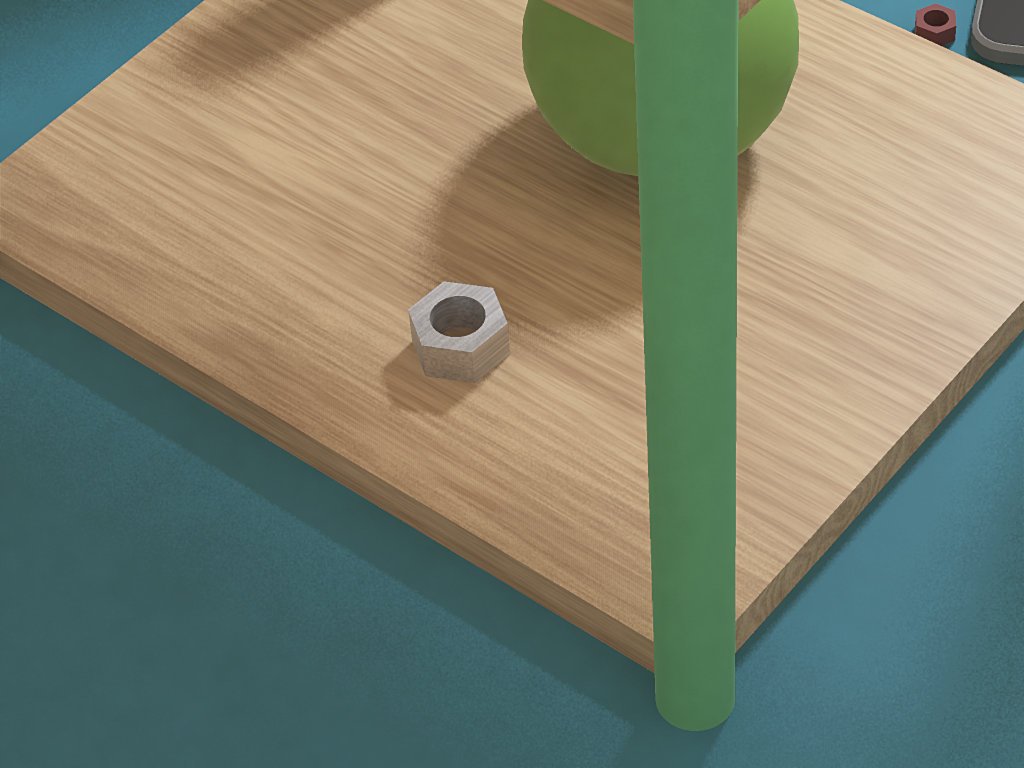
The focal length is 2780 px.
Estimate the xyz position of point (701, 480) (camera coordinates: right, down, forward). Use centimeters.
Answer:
(4.5, 2.3, 65.8)

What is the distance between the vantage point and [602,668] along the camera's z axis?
0.751 metres

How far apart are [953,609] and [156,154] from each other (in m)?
0.292

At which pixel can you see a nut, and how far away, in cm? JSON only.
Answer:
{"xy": [453, 314], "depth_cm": 81.3}

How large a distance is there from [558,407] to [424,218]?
0.088 meters

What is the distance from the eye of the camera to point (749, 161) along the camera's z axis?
857 millimetres

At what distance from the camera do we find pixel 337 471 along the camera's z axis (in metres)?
0.796

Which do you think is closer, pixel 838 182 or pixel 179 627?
pixel 179 627

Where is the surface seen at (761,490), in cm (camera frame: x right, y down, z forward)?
(6.9, 3.0, 77.0)

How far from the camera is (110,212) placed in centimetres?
85.8

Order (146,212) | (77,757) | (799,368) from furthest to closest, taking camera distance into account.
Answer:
(146,212)
(799,368)
(77,757)

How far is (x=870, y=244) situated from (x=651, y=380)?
0.209 meters

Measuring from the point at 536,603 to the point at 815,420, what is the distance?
0.314 feet

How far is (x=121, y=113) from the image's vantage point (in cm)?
88.8

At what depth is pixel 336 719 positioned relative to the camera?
0.745 metres

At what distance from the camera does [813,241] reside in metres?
0.833

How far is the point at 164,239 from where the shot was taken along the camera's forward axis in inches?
33.42

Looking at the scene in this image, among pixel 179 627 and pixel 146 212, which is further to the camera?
pixel 146 212
